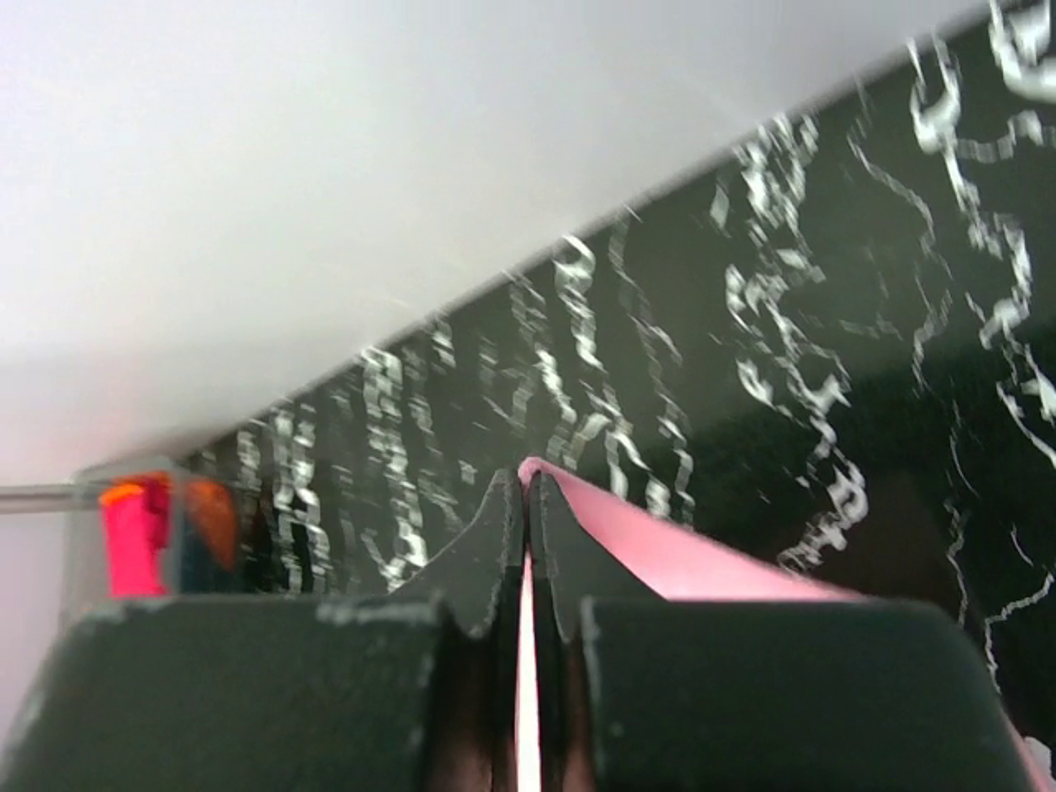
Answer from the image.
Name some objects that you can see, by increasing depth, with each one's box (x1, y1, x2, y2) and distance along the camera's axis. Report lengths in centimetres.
- clear plastic bin: [61, 455, 243, 627], 61.0 cm
- red object: [101, 477, 170, 597], 65.1 cm

